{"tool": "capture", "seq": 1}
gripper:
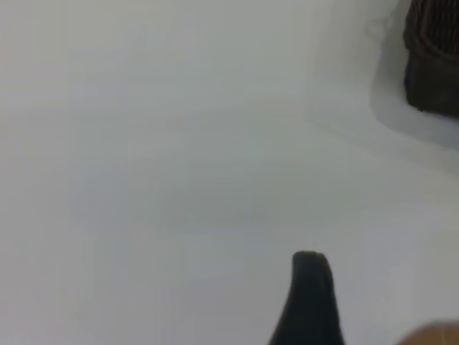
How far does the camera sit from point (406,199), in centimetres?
52.5 centimetres from the camera.
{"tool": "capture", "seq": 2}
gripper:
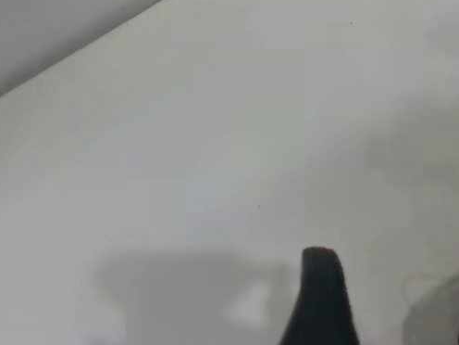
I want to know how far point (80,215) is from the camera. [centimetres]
Depth: 38.5 centimetres.
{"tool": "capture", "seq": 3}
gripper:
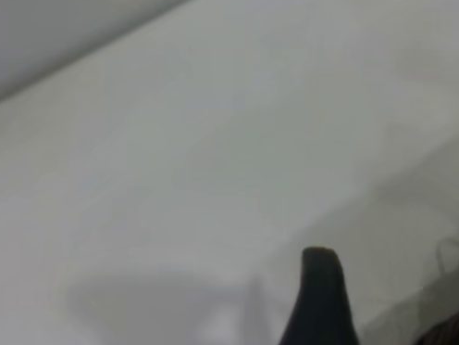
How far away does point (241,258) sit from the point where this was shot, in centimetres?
That's 39.8 centimetres.
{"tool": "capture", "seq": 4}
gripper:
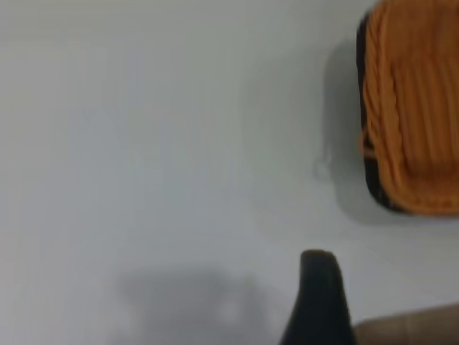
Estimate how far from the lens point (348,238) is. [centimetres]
That's 58.0 centimetres.
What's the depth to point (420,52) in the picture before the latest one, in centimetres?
Somewhere near 43.8 centimetres.
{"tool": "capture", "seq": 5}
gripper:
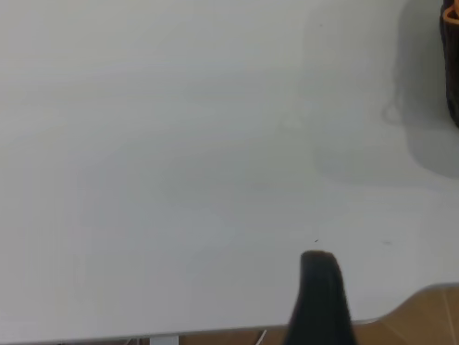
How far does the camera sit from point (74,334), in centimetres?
Roughly 45.6 centimetres from the viewpoint.
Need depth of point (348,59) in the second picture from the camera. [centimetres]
It's about 40.2 centimetres away.
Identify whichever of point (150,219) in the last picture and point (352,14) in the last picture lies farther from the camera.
Farther: point (352,14) in the last picture
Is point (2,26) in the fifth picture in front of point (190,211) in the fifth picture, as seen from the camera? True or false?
false
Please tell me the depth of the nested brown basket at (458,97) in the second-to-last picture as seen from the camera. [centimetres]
Its depth is about 56.4 centimetres.
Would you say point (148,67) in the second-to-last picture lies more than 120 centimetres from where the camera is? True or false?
false
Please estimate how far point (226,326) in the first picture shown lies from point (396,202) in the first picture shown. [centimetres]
Around 19.3 centimetres, point to point.
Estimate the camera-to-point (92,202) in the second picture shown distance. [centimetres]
I'd say 38.7 centimetres.
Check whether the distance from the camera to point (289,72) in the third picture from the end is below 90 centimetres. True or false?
true
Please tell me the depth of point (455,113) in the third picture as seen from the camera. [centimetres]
I'd say 41.9 centimetres.
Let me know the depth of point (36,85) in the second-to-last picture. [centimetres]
Maybe 61.5 centimetres.
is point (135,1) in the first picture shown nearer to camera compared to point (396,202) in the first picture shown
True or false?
false
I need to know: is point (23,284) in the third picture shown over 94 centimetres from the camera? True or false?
false
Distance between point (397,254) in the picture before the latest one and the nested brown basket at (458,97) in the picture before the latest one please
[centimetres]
It comes to 17.0 centimetres.
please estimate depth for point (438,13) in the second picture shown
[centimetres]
Close to 40.6 centimetres.
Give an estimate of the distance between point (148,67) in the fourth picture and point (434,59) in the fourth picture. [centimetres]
Roughly 30.2 centimetres.
